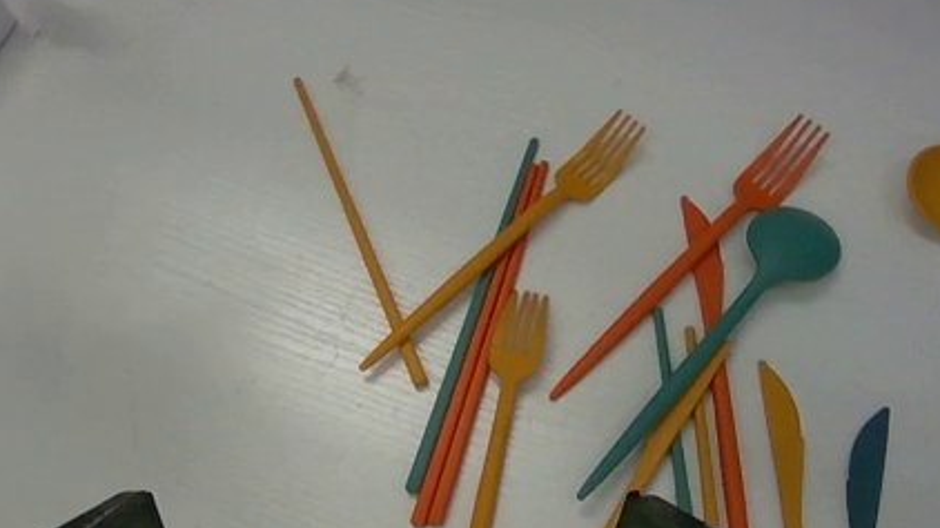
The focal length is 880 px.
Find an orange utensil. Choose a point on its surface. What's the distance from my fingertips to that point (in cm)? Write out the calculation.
Where the fingertips would meet: at (382, 514), depth ≈ 14.9 cm
Orange utensil: at (769, 181), depth ≈ 41.1 cm
Forward = object depth - fingertip depth = 41.1 - 14.9 = 26.2 cm
Right of the fingertips ≈ 18.2 cm
Down from the fingertips ≈ -11.9 cm
Distance = sqrt(forward^2 + right^2 + down^2) = sqrt(26.2^2 + 18.2^2 + (-11.9)^2) = 34.0 cm
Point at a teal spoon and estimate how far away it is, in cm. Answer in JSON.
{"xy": [794, 243], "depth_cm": 39.3}
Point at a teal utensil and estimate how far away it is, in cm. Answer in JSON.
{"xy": [526, 165], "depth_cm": 43.2}
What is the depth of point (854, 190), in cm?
40.4
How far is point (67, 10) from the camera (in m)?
0.511
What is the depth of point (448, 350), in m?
0.412
